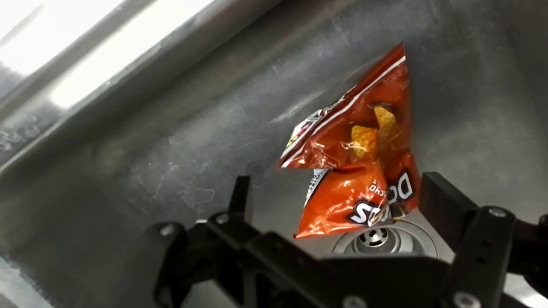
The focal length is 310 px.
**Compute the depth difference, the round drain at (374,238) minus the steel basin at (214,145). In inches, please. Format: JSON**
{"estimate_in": 2.7}

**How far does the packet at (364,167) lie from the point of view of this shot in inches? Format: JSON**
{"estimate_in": 9.0}

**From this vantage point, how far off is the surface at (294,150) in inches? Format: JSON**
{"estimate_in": 9.0}

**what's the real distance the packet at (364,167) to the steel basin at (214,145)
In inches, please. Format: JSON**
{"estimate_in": 5.5}

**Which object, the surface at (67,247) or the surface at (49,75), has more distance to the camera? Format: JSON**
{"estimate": "surface at (67,247)"}

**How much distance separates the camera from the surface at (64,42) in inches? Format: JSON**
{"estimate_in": 5.5}

